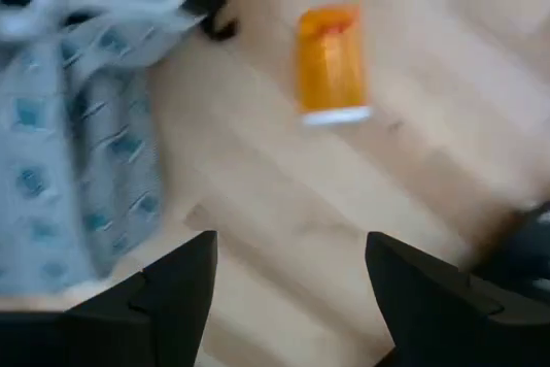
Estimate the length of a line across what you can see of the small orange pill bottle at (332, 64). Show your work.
Actual size ≈ 4.2 cm
Edge pixels: (298, 69), (362, 61)
Size in pixels = sqrt((362 - 298)^2 + (69 - 61)^2) = 64 px
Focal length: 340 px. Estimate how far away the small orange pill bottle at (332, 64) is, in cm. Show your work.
Distance from the camera = focal length * actual size / size in pixels = 340 * 4.2 / 64 = 22.3 cm
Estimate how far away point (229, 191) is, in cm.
26.2
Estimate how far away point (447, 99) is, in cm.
23.7
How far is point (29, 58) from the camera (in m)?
0.15
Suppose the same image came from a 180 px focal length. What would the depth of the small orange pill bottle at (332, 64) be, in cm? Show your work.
Distance from the camera = focal length * actual size / size in pixels = 180 * 4.2 / 64 = 11.8 cm
